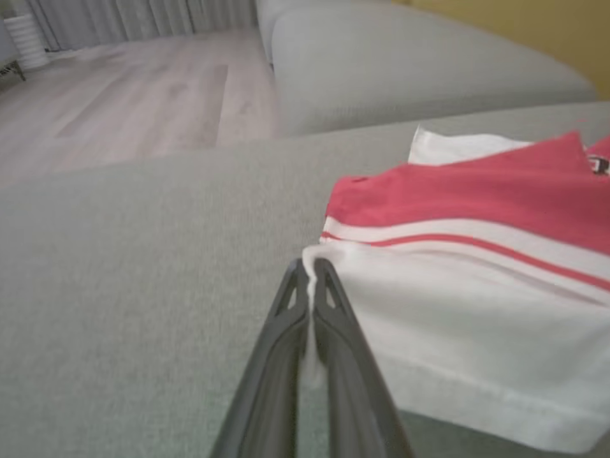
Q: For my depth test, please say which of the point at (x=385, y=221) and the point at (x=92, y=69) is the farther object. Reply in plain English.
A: Comparing the point at (x=92, y=69) and the point at (x=385, y=221), the more distant object is the point at (x=92, y=69).
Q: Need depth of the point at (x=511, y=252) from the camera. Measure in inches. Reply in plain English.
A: By my estimate, the point at (x=511, y=252) is 4.9 in from the camera.
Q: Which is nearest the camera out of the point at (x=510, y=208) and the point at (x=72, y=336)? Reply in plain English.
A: In the comparison between the point at (x=510, y=208) and the point at (x=72, y=336), the closer to the camera is the point at (x=510, y=208).
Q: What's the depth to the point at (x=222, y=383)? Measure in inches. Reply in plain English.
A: From the lens, the point at (x=222, y=383) is about 5.4 in away.
